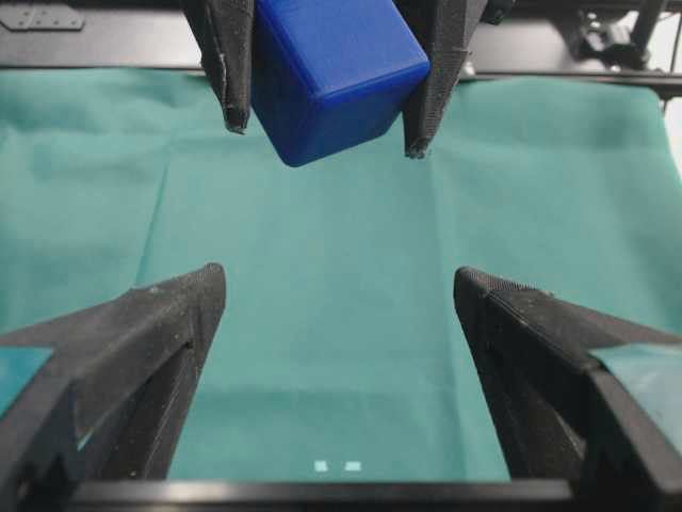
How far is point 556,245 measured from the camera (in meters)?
0.551

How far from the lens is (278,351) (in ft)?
1.581

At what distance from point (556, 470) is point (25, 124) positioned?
62.9 centimetres

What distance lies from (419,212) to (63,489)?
50.0 cm

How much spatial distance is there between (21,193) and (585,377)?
57.1cm

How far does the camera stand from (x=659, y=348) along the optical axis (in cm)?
10.1

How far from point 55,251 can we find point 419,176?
0.309m

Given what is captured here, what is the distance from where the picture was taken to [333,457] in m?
0.431

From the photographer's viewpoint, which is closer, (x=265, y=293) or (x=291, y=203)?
(x=265, y=293)

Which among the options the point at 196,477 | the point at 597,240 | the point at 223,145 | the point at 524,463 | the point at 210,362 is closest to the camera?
the point at 524,463

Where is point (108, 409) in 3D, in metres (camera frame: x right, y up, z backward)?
(-0.033, -0.023, -0.100)

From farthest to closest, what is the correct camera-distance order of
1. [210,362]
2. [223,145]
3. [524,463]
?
[223,145]
[210,362]
[524,463]

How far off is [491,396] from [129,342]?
75 mm

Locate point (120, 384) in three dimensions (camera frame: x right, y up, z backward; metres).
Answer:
(-0.032, -0.020, -0.104)

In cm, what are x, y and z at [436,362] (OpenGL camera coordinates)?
(7.5, -7.7, -47.7)

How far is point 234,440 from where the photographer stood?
43.8cm

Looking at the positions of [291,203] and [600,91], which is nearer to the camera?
[291,203]

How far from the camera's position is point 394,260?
1.761 feet

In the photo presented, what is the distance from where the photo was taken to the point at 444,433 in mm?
442

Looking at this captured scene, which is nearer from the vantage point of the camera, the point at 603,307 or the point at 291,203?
the point at 603,307

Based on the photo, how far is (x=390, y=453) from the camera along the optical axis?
1.419 feet

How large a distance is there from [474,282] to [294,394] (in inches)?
12.97

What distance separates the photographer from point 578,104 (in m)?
0.653
